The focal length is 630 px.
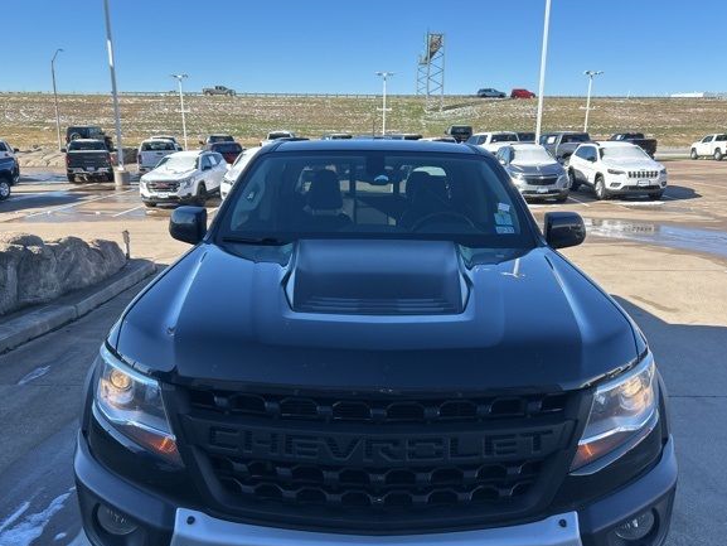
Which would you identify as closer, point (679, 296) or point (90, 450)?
point (90, 450)

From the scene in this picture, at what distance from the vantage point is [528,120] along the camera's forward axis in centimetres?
7369

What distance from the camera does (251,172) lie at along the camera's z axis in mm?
3649

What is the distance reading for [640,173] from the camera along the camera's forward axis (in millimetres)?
18849

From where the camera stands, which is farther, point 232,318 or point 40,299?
point 40,299

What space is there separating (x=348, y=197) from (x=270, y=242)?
663 mm

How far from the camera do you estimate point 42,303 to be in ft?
21.5

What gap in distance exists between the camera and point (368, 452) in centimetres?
172

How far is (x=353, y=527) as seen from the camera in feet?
5.59

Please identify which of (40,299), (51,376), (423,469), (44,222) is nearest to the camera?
(423,469)

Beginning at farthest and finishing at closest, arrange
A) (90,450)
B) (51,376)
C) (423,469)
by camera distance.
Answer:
(51,376)
(90,450)
(423,469)

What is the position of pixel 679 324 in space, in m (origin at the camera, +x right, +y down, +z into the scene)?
(3.19, 0.52, 6.33)

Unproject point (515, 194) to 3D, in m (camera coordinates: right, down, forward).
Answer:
(0.85, -0.43, 3.48)

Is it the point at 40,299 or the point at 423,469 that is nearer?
the point at 423,469

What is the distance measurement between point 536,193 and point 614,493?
58.5 feet

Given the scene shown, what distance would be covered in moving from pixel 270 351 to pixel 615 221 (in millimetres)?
14702

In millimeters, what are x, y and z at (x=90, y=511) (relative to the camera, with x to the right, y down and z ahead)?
(-861, 750, 1975)

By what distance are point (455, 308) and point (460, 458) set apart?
0.55 meters

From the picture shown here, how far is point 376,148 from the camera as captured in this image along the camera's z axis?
3906 millimetres

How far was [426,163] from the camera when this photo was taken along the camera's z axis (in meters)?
3.71

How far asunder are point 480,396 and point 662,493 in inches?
28.1

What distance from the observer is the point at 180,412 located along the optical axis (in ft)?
5.89

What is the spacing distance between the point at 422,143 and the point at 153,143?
93.4 ft
